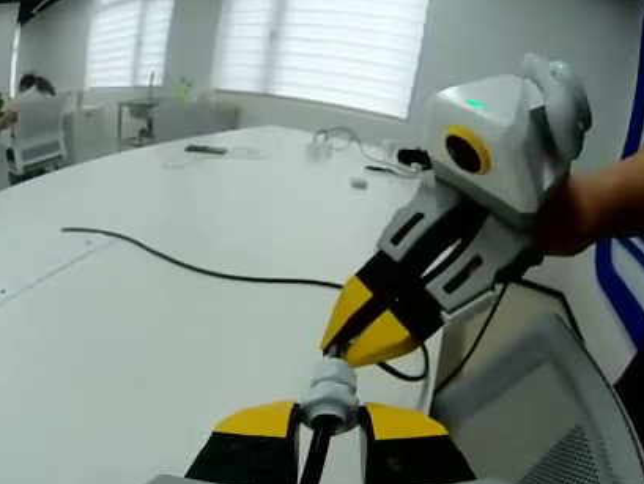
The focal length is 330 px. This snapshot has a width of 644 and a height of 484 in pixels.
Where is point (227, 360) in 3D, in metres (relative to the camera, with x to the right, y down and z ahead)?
(-0.109, 0.134, 0.353)

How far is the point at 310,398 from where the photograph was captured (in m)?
0.113

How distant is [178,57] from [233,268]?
326.2 cm

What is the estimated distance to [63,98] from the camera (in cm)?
210.9

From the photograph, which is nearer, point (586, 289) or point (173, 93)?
point (586, 289)

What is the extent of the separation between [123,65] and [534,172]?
14.436ft

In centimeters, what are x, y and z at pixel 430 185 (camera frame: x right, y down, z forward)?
(7.0, -3.7, 20.5)

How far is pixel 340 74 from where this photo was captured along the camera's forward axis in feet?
7.804

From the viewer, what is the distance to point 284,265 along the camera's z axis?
56.0 cm

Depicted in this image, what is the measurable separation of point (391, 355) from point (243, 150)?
130.7 centimetres

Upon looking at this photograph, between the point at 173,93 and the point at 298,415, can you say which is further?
the point at 173,93

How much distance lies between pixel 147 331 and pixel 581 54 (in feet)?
9.196

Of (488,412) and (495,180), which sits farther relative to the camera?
(488,412)

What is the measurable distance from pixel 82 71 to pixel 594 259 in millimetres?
6048

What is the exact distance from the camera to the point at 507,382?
10.66 inches

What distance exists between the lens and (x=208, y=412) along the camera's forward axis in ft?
0.932

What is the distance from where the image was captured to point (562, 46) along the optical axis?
5.248 feet

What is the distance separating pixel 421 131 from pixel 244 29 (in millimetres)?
1802

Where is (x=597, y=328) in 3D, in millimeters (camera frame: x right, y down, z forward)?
(1696, 519, 1474)

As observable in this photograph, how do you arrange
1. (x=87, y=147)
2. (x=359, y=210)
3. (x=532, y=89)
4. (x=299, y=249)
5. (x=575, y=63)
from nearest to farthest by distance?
1. (x=532, y=89)
2. (x=299, y=249)
3. (x=359, y=210)
4. (x=575, y=63)
5. (x=87, y=147)

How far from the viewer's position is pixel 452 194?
0.194 metres

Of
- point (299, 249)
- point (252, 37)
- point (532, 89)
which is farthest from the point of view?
point (252, 37)

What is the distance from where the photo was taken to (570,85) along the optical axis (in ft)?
0.353
